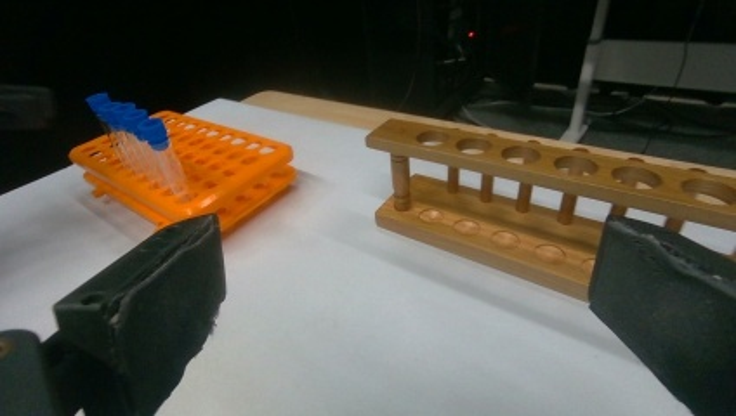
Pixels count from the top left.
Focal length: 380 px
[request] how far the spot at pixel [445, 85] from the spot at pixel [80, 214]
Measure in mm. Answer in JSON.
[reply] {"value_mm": 1652}
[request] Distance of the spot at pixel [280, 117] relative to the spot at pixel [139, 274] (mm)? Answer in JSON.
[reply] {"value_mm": 512}
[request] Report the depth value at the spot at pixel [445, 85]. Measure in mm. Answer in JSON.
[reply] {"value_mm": 1787}
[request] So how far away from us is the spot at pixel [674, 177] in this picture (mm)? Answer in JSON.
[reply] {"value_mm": 193}
